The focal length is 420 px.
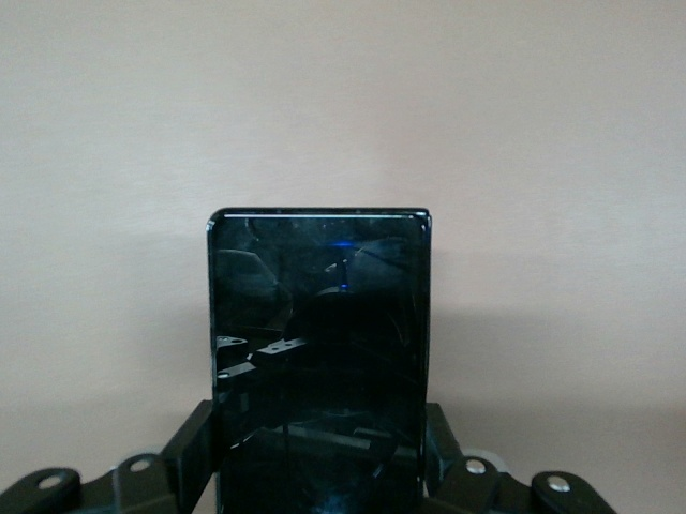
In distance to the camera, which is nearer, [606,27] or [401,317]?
[401,317]

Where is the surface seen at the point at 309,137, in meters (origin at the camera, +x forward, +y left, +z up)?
(0.186, 0.017, 0.056)

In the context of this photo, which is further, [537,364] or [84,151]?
[537,364]

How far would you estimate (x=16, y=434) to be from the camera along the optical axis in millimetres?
176

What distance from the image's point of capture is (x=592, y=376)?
0.201 metres

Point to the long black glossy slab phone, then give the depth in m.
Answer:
(319, 358), 0.130 m

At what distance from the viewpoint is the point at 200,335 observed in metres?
0.182

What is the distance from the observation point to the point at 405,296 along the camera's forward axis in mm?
128

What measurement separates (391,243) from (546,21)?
0.501 ft

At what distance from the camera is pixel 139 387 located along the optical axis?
18.0 centimetres

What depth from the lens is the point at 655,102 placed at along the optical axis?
0.663ft

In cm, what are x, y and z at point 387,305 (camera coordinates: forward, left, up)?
(12.8, -1.3, -1.4)

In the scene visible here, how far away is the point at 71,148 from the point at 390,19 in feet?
0.499

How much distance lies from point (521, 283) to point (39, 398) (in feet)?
0.726

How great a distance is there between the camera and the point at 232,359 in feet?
0.430

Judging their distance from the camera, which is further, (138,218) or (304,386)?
(138,218)

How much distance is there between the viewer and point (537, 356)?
19.8 cm

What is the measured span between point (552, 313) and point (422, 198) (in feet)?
0.275
